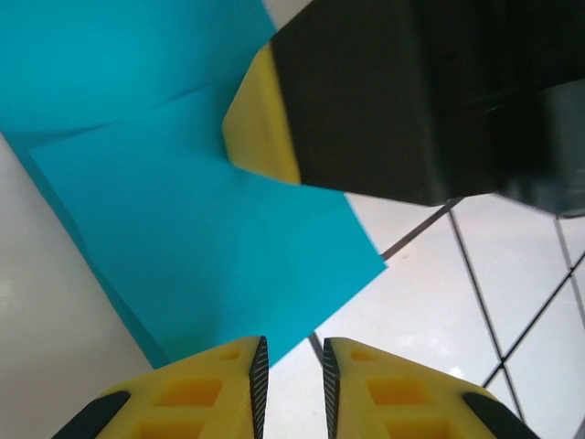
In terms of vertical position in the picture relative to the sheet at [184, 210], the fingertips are further down.
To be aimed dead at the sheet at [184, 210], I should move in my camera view up.
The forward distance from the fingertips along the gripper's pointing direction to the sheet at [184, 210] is 4 cm.
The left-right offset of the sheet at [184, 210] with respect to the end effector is 4 cm left.
